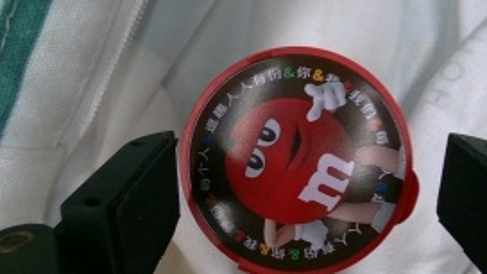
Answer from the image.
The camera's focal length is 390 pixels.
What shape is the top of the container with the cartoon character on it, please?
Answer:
Round, like a disc
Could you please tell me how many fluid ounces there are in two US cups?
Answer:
There are 16 US fluid ounces in two US cups.
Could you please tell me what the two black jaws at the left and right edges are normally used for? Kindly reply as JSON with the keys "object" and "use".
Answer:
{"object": "gripper jaws", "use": "grasping and holding objects"}
Wider than 2 inches? I mean the round red-lidded candy tub at (x=299, y=162). Write 1 for yes and 0 for no.
Answer:
1
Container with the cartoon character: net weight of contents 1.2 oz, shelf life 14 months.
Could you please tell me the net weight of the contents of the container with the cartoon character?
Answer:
1.2 oz
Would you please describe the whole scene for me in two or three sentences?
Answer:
A round container with a red rim sits on white fabric, between two black gripper jaws. Its top shows a red cartoon candy character with a white letter m, surrounded by Chinese characters on a dark background. A green stripe runs along the fabric in the upper left corner.
